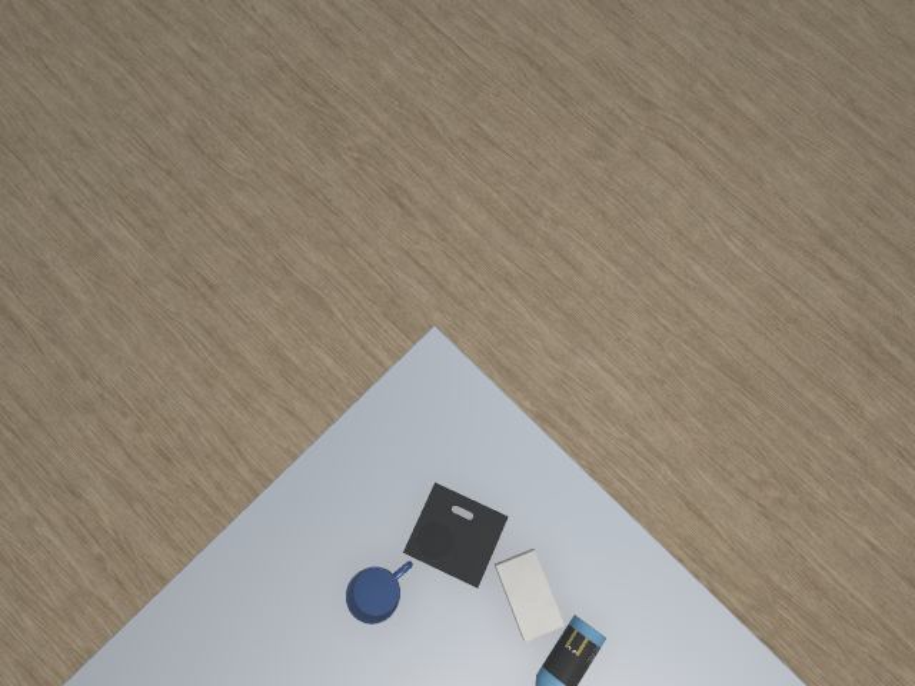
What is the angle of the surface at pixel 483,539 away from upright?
90 degrees
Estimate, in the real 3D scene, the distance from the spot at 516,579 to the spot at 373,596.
20.4 centimetres
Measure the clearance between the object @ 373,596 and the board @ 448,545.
1.1 centimetres
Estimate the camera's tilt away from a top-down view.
13 degrees
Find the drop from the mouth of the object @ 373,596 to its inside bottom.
5.1 centimetres
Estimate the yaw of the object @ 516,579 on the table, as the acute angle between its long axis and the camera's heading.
23 degrees
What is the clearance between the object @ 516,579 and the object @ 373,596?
11.5 centimetres
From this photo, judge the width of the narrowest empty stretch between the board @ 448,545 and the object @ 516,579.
0.8 centimetres
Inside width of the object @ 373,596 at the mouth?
7.0 centimetres
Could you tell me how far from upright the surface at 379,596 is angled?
90 degrees
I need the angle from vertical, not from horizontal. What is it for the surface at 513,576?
90 degrees
